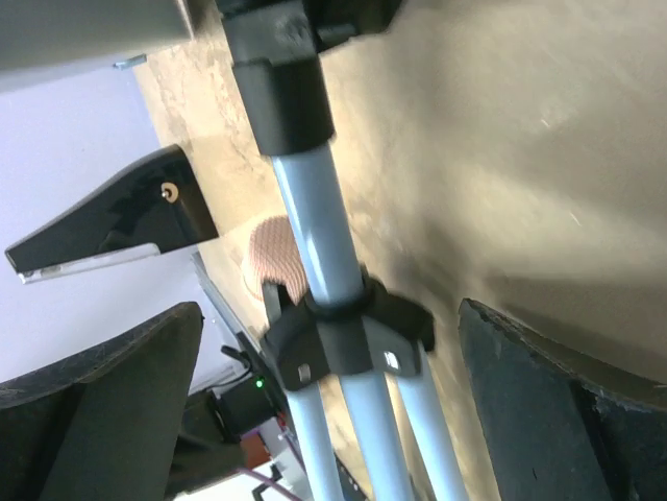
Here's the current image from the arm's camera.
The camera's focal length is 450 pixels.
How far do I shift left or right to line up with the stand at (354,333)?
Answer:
From here, 1.0 cm to the right.
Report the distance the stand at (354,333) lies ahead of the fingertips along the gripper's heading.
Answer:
About 0.6 cm, forward only.
